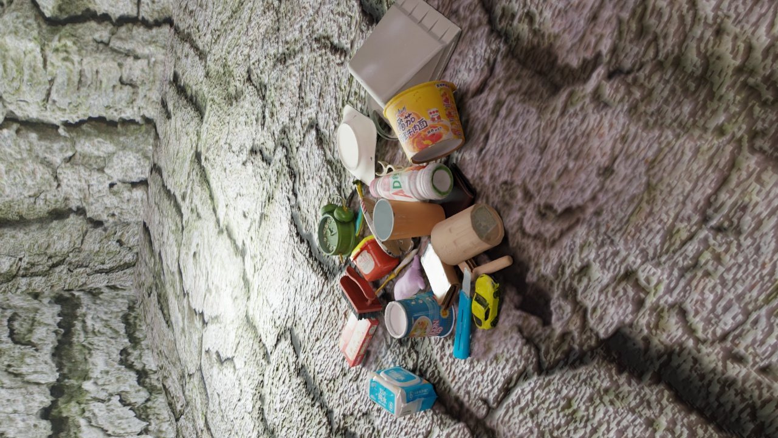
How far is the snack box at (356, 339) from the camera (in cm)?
133.2
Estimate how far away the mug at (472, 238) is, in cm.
97.7
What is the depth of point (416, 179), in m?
1.05
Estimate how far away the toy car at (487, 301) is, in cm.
97.5
